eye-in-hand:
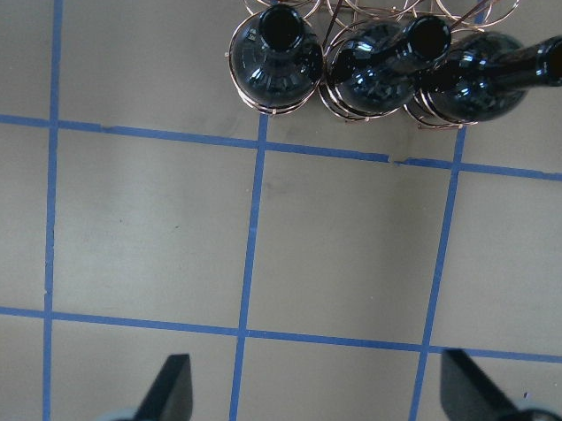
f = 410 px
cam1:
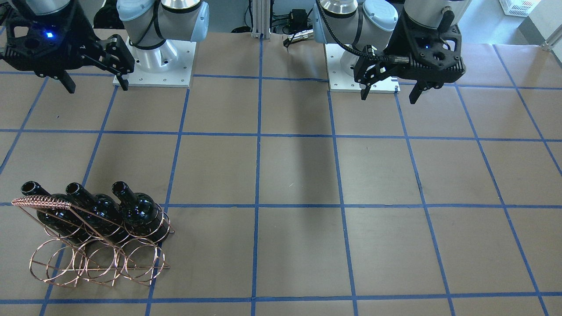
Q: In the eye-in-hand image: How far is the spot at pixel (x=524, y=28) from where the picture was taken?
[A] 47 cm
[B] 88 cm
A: [A] 47 cm
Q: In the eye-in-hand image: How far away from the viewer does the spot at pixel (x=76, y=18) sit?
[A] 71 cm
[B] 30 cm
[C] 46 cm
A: [C] 46 cm
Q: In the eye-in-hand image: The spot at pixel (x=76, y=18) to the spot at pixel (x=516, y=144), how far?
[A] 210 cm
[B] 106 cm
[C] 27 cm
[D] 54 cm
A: [D] 54 cm
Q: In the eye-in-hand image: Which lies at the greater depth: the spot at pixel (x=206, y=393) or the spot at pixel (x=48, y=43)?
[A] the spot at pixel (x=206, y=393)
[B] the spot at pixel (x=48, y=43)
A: [A] the spot at pixel (x=206, y=393)
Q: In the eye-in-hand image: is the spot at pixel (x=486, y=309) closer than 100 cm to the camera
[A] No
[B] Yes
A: [B] Yes
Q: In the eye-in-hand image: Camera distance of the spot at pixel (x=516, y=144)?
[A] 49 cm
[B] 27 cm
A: [A] 49 cm
